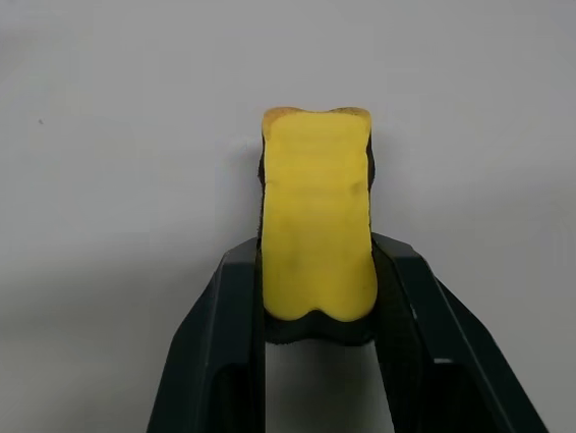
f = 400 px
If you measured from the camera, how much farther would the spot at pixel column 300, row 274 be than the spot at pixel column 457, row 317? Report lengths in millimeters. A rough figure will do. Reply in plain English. How much farther the spot at pixel column 300, row 274 is than the spot at pixel column 457, row 317 from the camera: 20 millimeters.
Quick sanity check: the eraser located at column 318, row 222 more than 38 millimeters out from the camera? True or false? true
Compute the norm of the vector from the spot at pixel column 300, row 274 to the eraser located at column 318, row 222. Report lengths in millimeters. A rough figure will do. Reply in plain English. The distance of the spot at pixel column 300, row 274 from the eraser located at column 318, row 222 is about 13 millimeters.
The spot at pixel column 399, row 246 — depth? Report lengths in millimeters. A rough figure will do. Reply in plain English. The spot at pixel column 399, row 246 appears at a camera distance of 88 millimeters.
